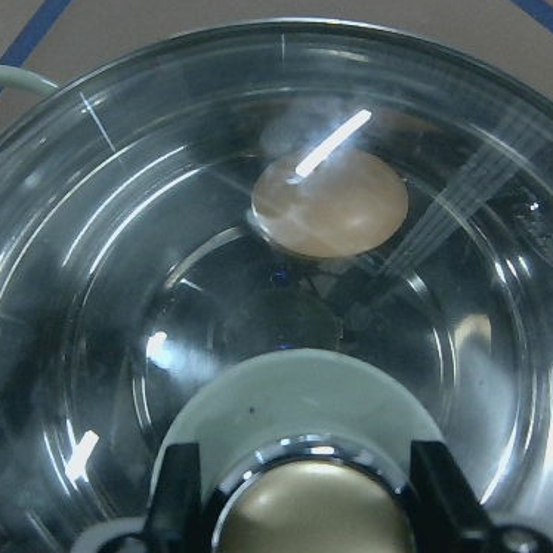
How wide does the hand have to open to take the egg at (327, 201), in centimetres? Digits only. 6.0
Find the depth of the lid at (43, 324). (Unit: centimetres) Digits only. 23.7
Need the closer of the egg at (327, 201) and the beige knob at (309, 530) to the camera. beige knob
